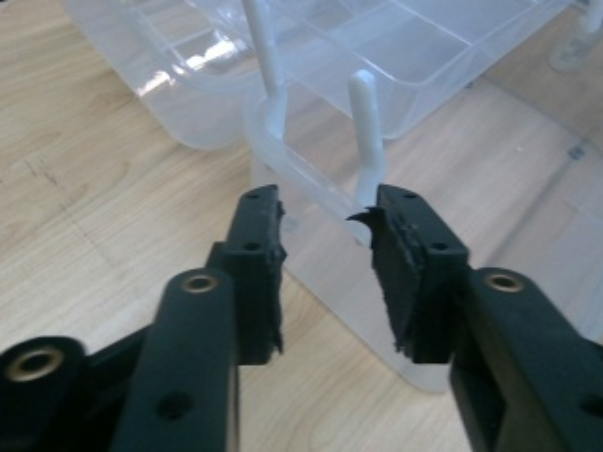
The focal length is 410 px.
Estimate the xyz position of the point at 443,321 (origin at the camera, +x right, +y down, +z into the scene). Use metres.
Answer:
(0.029, 0.020, 0.084)

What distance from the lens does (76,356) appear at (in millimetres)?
60

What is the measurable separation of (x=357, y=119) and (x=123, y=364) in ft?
0.412

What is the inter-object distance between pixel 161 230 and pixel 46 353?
0.717ft

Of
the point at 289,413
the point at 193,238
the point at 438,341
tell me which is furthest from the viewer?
the point at 193,238

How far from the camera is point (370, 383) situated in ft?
0.772

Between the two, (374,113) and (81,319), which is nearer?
(374,113)

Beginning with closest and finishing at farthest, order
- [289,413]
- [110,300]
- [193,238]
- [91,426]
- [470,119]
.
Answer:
1. [91,426]
2. [289,413]
3. [110,300]
4. [193,238]
5. [470,119]

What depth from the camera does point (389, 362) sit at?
0.242m

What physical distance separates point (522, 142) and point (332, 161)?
0.603ft

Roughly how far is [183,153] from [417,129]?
0.659 feet

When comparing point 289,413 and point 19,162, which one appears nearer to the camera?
point 289,413

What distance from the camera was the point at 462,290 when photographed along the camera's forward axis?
0.258 feet

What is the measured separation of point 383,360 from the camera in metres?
0.243

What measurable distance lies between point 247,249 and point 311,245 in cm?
19.4

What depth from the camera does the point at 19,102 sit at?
1.047ft

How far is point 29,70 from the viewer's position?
340mm

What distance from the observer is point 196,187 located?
0.970 ft

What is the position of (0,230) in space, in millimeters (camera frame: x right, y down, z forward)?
(-191, 3, 258)

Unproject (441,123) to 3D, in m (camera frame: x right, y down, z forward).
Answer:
(0.127, -0.093, 0.370)

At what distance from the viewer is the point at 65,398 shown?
0.176 ft

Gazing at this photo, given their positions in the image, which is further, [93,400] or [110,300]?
[110,300]

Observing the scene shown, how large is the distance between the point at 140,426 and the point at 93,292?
0.223 meters
